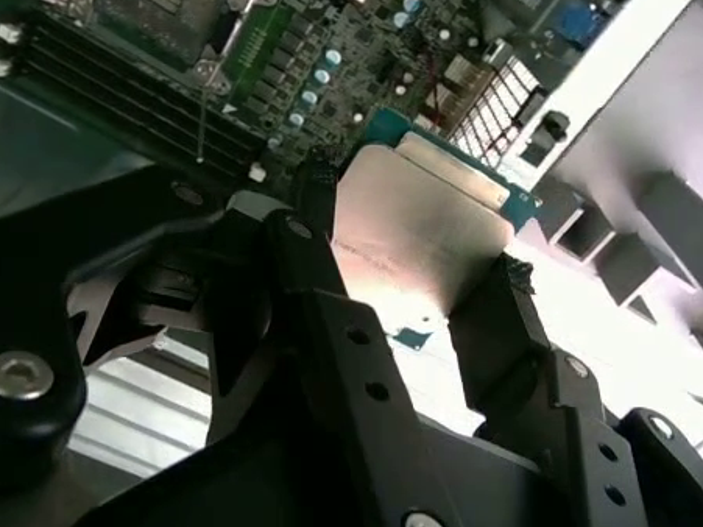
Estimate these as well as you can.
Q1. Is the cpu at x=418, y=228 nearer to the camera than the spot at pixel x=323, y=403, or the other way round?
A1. the spot at pixel x=323, y=403

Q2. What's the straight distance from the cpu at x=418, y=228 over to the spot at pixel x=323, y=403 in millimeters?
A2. 78 millimeters

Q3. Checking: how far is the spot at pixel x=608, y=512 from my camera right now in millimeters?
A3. 78 millimeters

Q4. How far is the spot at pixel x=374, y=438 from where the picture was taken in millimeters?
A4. 70 millimeters

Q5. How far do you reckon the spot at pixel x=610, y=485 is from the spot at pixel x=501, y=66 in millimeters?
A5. 263 millimeters

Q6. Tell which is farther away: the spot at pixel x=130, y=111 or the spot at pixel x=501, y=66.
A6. the spot at pixel x=130, y=111

